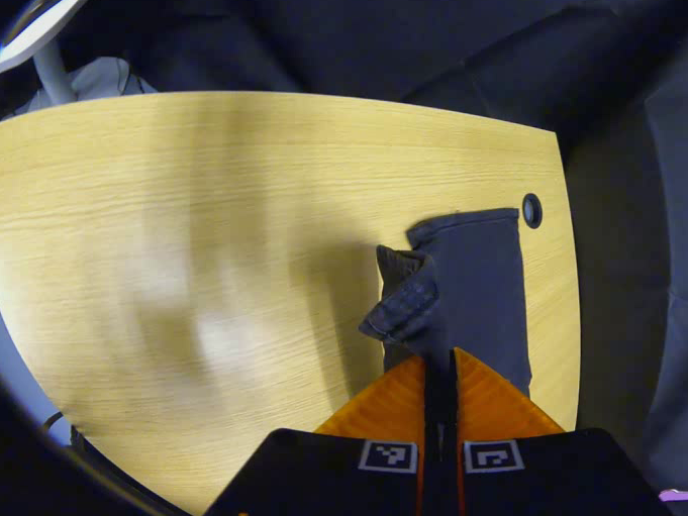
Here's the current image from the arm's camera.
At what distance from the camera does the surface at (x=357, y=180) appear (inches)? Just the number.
11.0
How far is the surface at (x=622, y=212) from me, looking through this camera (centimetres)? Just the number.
36.3
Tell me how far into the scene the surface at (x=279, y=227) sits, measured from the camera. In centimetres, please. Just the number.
25.0
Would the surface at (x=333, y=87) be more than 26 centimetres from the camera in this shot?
Yes
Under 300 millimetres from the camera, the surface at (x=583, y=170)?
No
